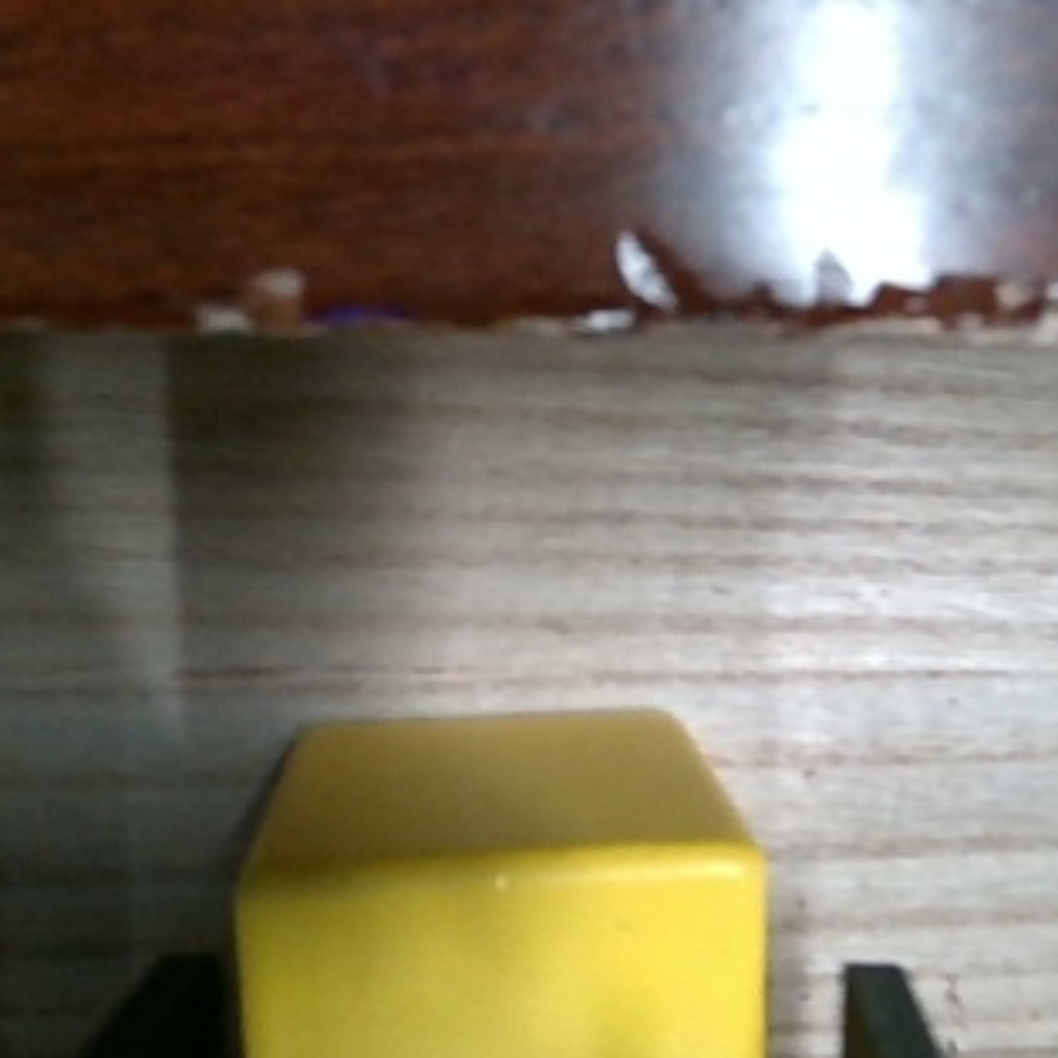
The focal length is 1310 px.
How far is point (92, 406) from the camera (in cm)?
15.5
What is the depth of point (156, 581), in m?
0.159
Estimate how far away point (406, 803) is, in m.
0.135
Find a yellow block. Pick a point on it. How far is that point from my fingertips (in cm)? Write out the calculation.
Where the fingertips would meet: pixel (542, 1015), depth ≈ 16.4 cm
Yellow block: pixel (503, 914), depth ≈ 12.1 cm
Forward = object depth − fingertip depth = 12.1 − 16.4 = -4.3 cm
Right of the fingertips ≈ -0.1 cm
Down from the fingertips ≈ -2.5 cm
Straight-line distance = √(forward² + right² + down²) = √((-4.3)² + (-0.1)² + (-2.5)²) = 5.0 cm
